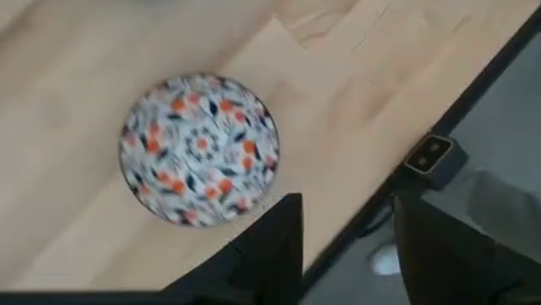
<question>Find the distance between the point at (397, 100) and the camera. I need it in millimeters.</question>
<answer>405 mm.</answer>
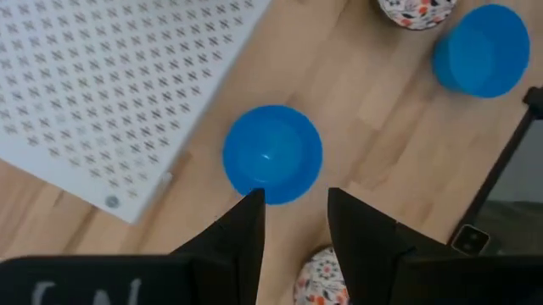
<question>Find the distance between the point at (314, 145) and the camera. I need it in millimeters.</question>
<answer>343 mm.</answer>
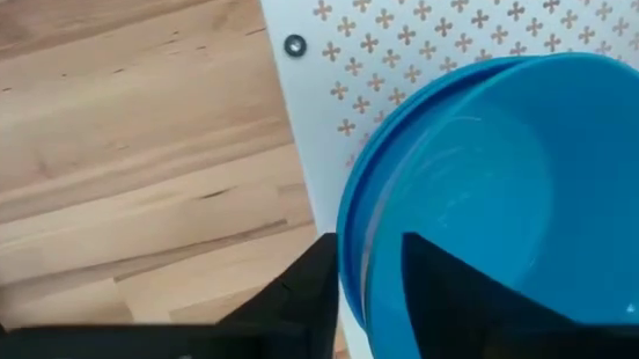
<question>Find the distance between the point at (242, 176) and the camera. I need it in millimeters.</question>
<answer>304 mm.</answer>
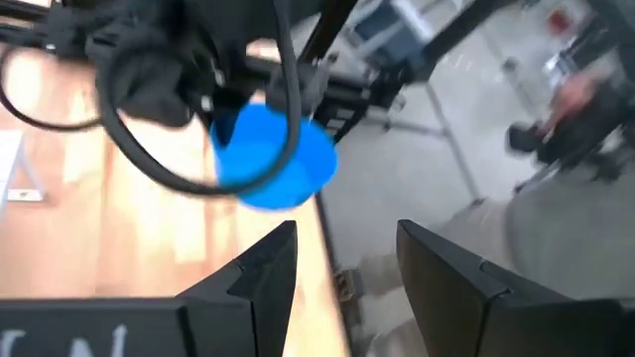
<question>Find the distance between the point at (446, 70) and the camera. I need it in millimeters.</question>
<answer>3032 mm.</answer>
